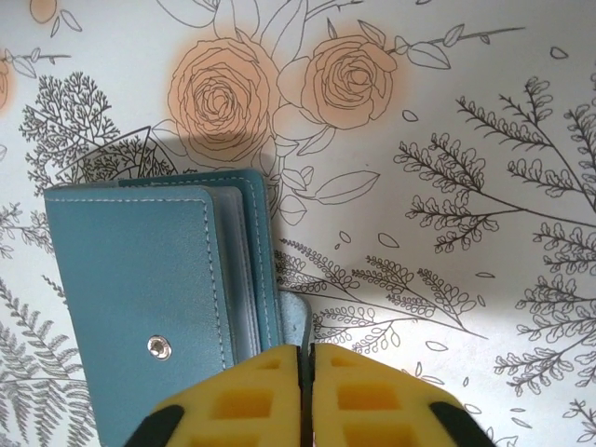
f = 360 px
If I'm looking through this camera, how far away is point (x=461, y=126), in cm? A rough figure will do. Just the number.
10
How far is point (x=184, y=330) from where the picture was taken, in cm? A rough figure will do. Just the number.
11
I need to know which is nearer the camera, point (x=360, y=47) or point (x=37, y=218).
point (x=360, y=47)
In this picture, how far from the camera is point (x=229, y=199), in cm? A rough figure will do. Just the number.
10
